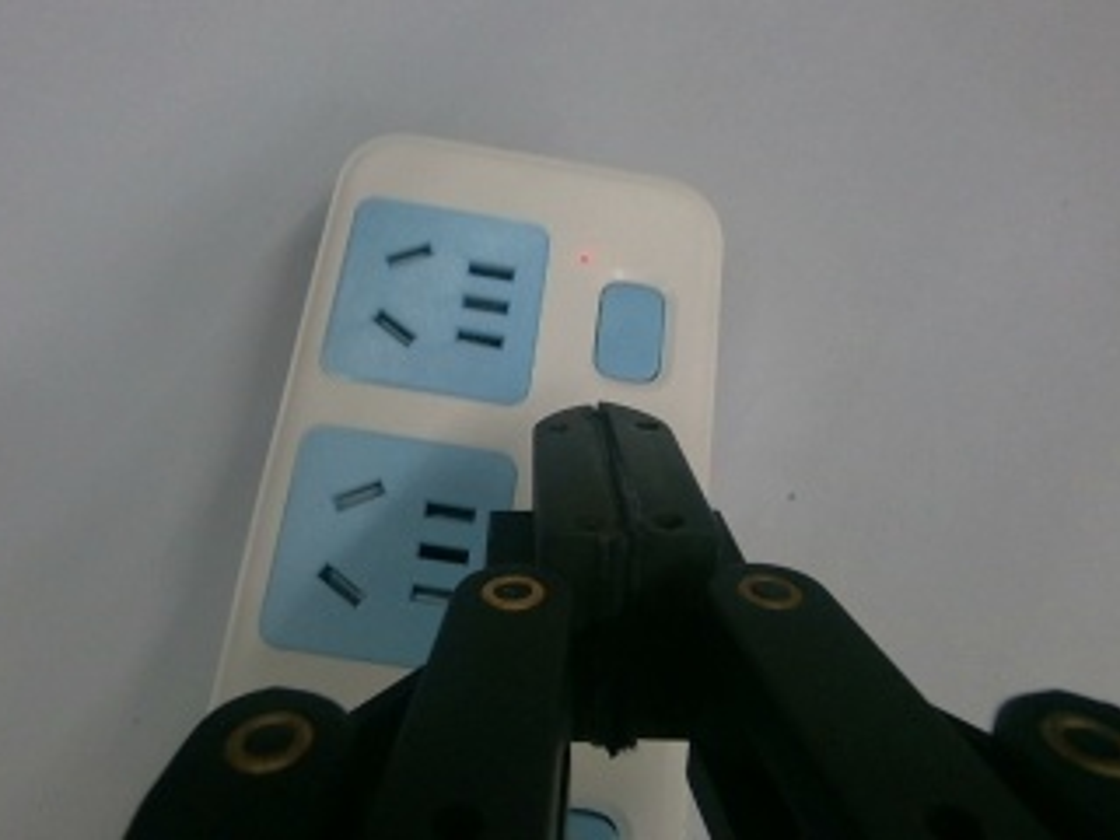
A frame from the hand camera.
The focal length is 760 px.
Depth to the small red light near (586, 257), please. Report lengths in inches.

The camera is 5.2 in from the small red light near (586, 257).

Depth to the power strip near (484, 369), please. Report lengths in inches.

The camera is 4.9 in from the power strip near (484, 369).

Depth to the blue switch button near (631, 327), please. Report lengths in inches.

The camera is 5.1 in from the blue switch button near (631, 327).

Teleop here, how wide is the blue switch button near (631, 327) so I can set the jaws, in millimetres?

Roughly 12 mm.

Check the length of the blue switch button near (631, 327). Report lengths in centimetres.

It comes to about 1.8 cm.

